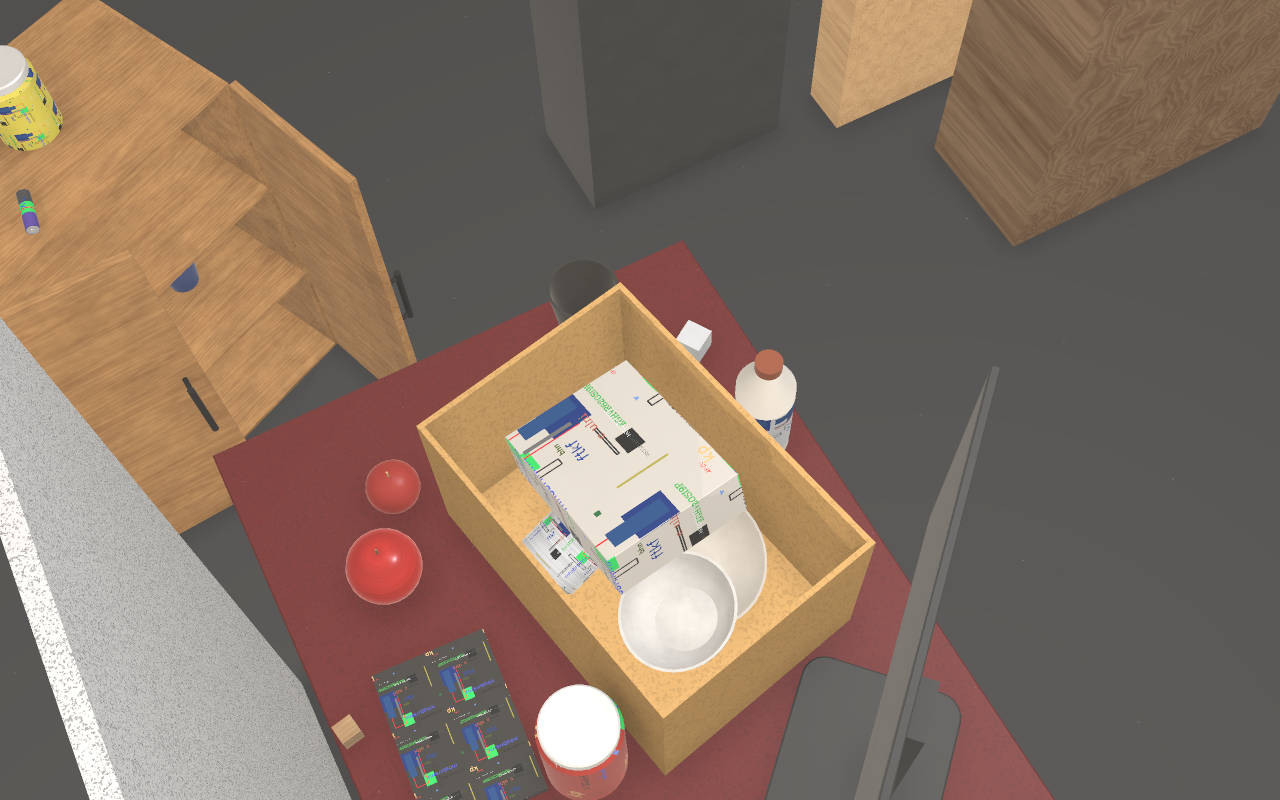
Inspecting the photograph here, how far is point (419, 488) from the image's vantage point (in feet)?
5.109

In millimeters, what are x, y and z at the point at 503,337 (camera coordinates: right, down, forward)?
(-164, -75, 1680)

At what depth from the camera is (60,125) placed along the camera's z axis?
6.343 feet

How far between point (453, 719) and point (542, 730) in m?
0.173

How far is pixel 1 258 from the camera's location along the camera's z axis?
1844 millimetres

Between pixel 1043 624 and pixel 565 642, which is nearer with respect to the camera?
pixel 565 642

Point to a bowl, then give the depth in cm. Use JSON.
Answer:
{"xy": [679, 614], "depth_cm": 141.3}

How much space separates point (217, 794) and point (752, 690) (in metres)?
0.526

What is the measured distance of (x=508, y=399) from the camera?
145.8cm

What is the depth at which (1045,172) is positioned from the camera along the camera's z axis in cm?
248.1

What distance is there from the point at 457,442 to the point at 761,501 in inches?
12.90

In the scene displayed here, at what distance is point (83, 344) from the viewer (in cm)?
192.4

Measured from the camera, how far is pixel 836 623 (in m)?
1.468

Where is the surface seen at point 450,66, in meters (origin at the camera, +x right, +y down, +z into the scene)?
(-0.397, -0.699, 2.927)

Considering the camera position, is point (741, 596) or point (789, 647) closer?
point (789, 647)

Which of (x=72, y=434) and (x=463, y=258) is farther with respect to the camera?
(x=463, y=258)

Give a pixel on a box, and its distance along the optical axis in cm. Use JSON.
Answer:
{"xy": [626, 475], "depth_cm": 135.6}

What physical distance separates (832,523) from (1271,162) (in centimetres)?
186.0

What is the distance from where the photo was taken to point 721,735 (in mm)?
1450
